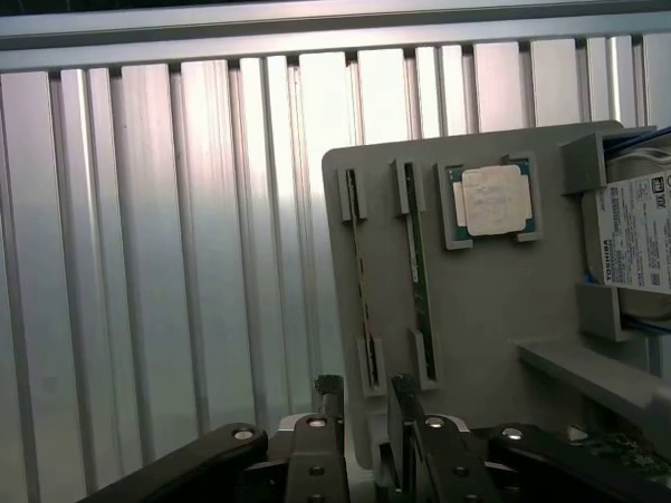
What's the depth of the square silver processor at x=491, y=197 in this frame? Answer in centimetres. Round it.
Answer:
28 cm
What's the depth of the point at x=411, y=241 in this frame? Answer in centimetres. Round it.
Answer:
28 cm
Now find how far the slatted table at x=152, y=262 is from the grey plastic parts tray at x=487, y=308. Answer in centimetres. Round it.
Answer:
23 cm
Estimate the distance from the camera to the grey plastic parts tray at x=487, y=308. Answer in centimetres. Round it.
Answer:
29 cm
From the square silver processor at x=491, y=197, how far is the point at x=34, y=351? Answer in centimetres. Round it.
Answer:
32 cm
